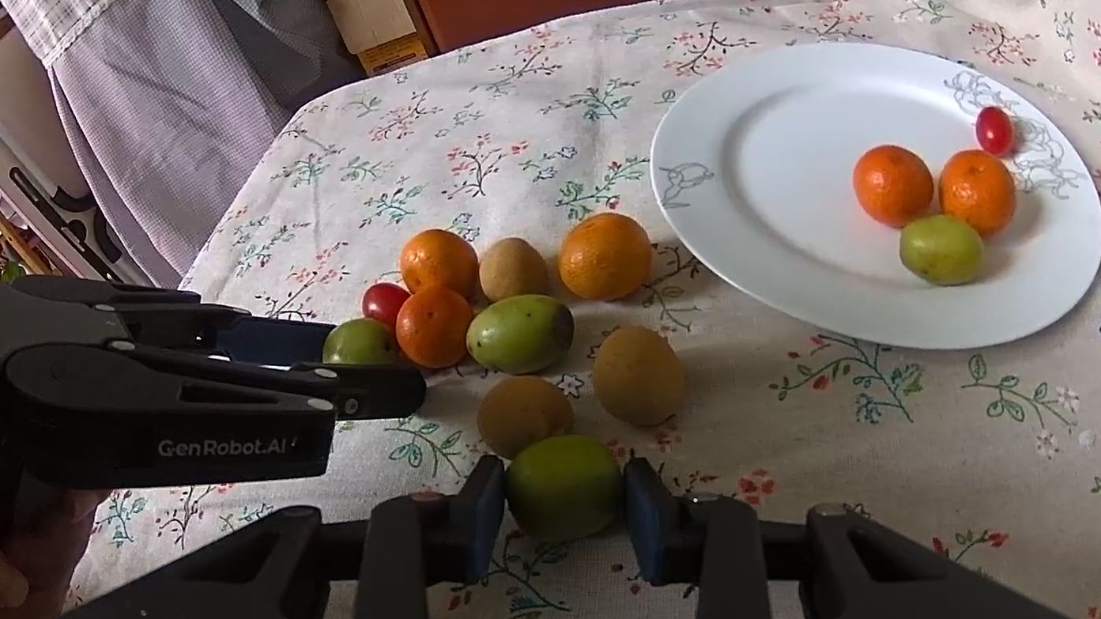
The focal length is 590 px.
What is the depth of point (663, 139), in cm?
25.0
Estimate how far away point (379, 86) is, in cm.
41.5
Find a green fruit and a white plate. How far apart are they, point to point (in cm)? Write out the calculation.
Green fruit: pixel (566, 491), depth ≈ 13.3 cm
White plate: pixel (755, 152), depth ≈ 24.7 cm
Gap across the image ≈ 14.6 cm
Depth gap = 24.7 - 13.3 = 11.4 cm
Total distance = √(gap across the image² + depth gap²) = √(14.6² + 11.4²) = 18.5 cm
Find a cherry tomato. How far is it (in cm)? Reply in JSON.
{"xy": [996, 141], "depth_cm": 20.0}
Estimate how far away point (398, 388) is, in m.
0.190
